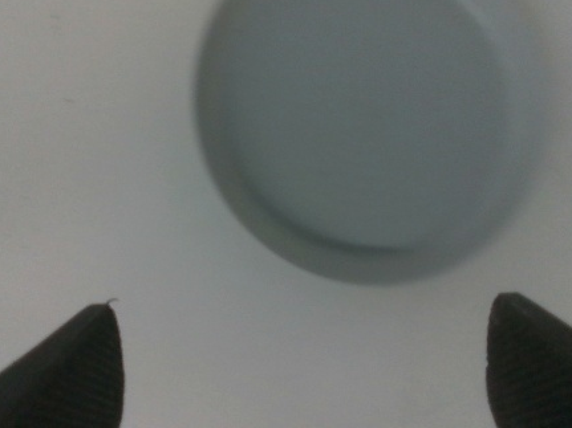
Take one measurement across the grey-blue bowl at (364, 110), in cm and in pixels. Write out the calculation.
Actual span ~ 18.9 cm
Opposite edges: (197, 117), (543, 117)
Span in pixels = 543 - 197 = 346 px
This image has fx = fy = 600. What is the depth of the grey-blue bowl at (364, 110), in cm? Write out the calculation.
Distance from the camera = focal length * actual span / span in pixels = 600 * 18.9 / 346 = 32.8 cm
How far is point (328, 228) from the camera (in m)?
0.32
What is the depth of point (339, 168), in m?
0.32
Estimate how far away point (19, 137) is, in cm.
31.2
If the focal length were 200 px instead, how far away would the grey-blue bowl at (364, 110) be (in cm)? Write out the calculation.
Distance from the camera = focal length * actual span / span in pixels = 200 * 18.9 / 346 = 10.9 cm
